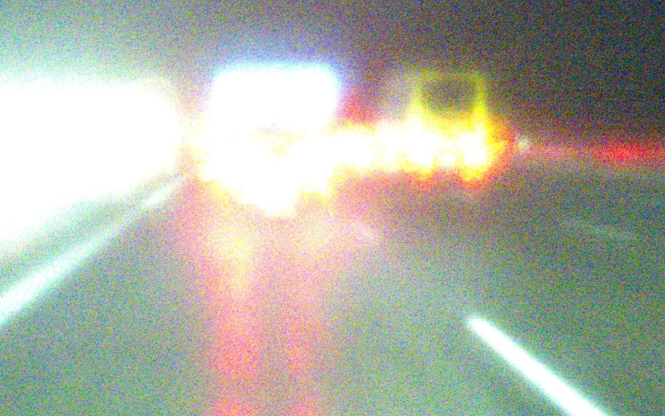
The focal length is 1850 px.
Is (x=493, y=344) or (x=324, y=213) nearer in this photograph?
(x=493, y=344)

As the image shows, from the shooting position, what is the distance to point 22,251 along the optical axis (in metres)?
23.1

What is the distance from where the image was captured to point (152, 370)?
38.0ft

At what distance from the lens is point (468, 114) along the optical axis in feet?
228

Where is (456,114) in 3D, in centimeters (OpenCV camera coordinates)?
(465, -350, 6969)

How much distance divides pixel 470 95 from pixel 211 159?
4147cm

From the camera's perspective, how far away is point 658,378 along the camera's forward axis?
470 inches

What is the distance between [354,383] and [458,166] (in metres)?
59.0

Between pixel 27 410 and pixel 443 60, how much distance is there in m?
60.0

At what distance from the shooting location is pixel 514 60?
69.8 metres

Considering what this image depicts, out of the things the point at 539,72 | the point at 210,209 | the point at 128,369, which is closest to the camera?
the point at 128,369

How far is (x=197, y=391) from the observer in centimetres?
1098

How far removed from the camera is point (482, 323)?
1483 cm

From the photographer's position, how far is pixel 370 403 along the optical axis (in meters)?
10.6

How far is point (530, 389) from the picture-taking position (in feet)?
38.8

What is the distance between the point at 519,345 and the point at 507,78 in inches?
2238

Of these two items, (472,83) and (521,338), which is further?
(472,83)

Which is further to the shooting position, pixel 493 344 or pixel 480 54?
pixel 480 54

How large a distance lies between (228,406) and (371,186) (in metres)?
18.6

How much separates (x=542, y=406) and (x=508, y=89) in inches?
2339

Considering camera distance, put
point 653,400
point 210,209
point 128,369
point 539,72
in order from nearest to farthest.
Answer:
1. point 653,400
2. point 128,369
3. point 210,209
4. point 539,72

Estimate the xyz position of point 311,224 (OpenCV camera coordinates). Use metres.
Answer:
(-0.33, 0.26, 29.09)

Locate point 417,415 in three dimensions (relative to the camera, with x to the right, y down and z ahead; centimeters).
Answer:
(45, 111, 1000)
